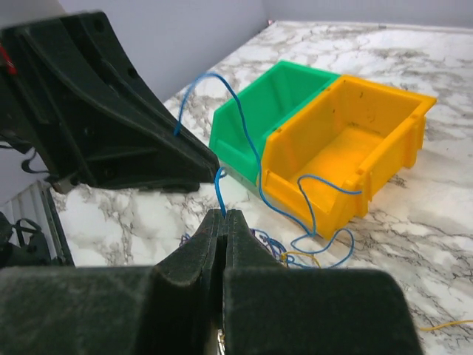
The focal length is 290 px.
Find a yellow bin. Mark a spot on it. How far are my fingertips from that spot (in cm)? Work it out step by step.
Where the fingertips would meet: at (226, 217), depth: about 14.9 cm
Yellow bin: at (358, 132), depth: about 40.6 cm
Ahead = object depth - fingertip depth = 40.6 - 14.9 = 25.7 cm
Right of the fingertips: about 17.5 cm
Down from the fingertips: about -8.5 cm
Distance = sqrt(ahead^2 + right^2 + down^2) = sqrt(25.7^2 + 17.5^2 + (-8.5)^2) = 32.2 cm
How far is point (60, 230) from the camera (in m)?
0.508
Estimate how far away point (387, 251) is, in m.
0.293
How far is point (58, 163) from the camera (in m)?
0.181
